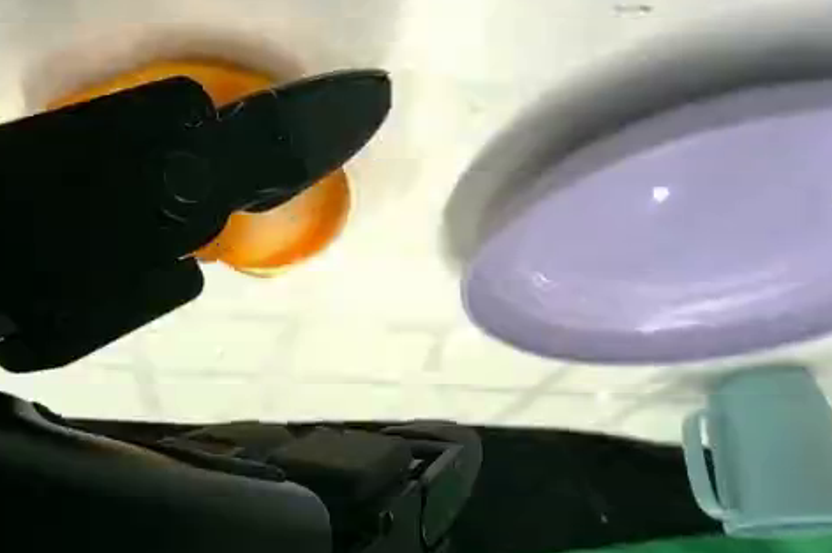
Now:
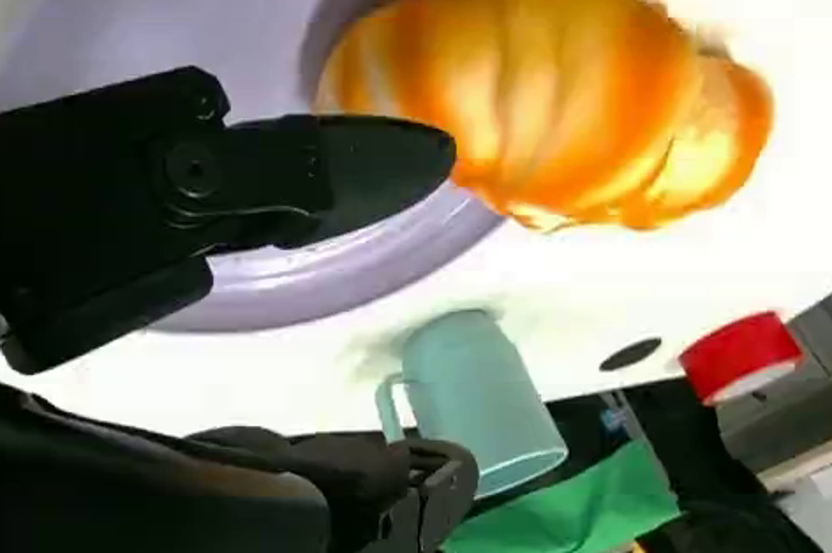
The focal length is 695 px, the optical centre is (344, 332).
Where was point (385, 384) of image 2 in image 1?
[693, 420]
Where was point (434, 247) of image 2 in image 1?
[796, 326]
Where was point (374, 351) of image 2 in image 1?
[684, 382]
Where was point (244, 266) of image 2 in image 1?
[620, 313]
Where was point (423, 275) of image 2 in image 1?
[778, 347]
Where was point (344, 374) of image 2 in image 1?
[648, 394]
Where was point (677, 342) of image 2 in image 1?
out of view
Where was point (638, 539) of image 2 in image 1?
out of view
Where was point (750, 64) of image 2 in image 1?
out of view
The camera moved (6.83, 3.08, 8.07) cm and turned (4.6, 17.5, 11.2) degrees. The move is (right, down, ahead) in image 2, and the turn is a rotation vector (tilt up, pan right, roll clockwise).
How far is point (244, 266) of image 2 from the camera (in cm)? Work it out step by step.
Match in image 1: (620, 313)
Lens distortion: small
With the camera's turn undone = (620, 313) rotated by (-4.6, -17.5, -11.2) degrees = (393, 339)
Parallax in x = 393 − 244 = 149 px
Pixels from centre = 393 − 344 = 49 px
Depth = (focal length × move right − pixels from centre × move ahead) / parallax = (695 × 6.83 − 49 × 8.07) / 149 = (4746.85 − 395.43) / 149 = 4351.42 / 149 = 29.2 cm
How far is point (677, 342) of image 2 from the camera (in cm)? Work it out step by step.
Match in image 1: out of view, so can't triangulate
Depth by eye ≈ 63.1 cm
